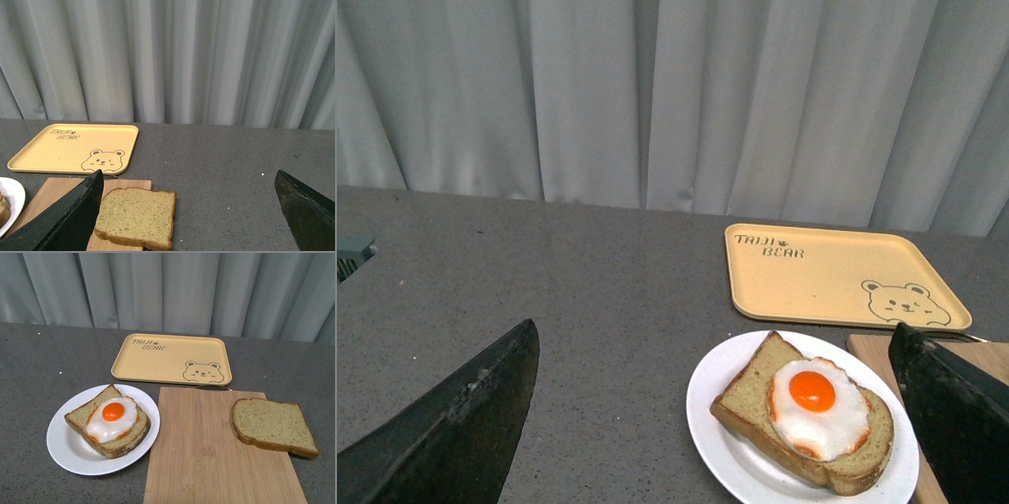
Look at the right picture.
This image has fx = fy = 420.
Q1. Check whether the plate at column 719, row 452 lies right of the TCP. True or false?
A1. True.

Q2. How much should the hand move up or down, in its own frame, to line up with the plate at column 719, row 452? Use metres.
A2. 0.241 down

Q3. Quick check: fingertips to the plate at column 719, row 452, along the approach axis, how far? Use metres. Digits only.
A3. 0.138

